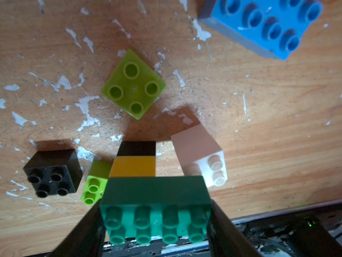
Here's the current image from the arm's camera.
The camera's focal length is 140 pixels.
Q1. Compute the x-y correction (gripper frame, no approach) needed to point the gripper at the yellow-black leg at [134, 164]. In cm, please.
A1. 1.7 left and 0.7 up

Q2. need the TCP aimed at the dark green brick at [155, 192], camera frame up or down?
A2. up

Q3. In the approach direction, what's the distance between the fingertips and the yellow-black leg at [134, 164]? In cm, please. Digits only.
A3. 3.0

